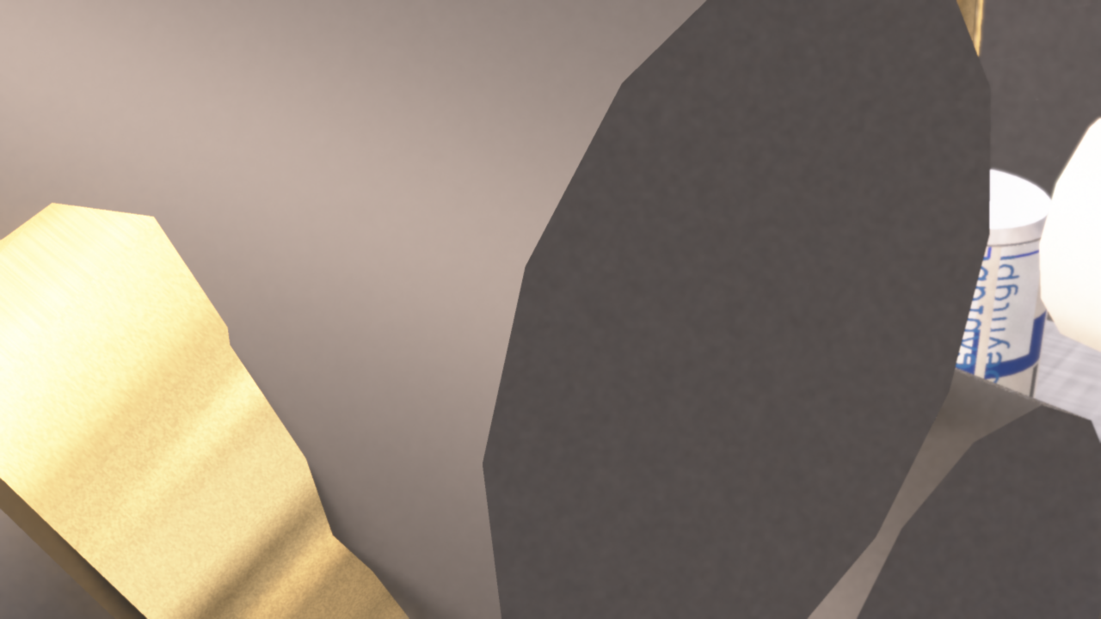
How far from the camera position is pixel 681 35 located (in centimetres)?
31.7

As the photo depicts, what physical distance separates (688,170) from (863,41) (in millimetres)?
36

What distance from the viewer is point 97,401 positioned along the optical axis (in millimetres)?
339

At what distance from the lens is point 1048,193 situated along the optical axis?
9.725ft

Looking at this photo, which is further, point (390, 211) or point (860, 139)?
point (860, 139)

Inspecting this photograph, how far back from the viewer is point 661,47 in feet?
1.03

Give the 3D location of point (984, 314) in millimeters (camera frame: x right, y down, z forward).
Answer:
(145, 2, 897)

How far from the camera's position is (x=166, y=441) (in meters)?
0.34

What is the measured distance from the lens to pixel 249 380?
340 mm

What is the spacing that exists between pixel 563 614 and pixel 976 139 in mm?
95

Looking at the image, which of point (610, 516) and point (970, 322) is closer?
point (610, 516)

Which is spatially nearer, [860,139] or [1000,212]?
[860,139]

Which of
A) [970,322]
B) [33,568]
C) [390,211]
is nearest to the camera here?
[390,211]

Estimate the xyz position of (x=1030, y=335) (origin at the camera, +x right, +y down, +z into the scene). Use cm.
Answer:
(16.3, 0.9, 91.1)

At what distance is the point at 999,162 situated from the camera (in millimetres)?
3046

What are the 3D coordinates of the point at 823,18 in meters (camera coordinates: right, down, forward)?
(0.034, -0.037, 0.339)

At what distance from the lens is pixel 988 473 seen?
518 mm

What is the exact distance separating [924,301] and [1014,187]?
553 mm

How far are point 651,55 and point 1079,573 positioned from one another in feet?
0.93

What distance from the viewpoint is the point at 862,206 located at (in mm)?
361

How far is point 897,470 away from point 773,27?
0.09 metres

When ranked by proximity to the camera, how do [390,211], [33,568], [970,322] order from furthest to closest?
1. [970,322]
2. [33,568]
3. [390,211]

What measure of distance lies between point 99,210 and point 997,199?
23.56 inches
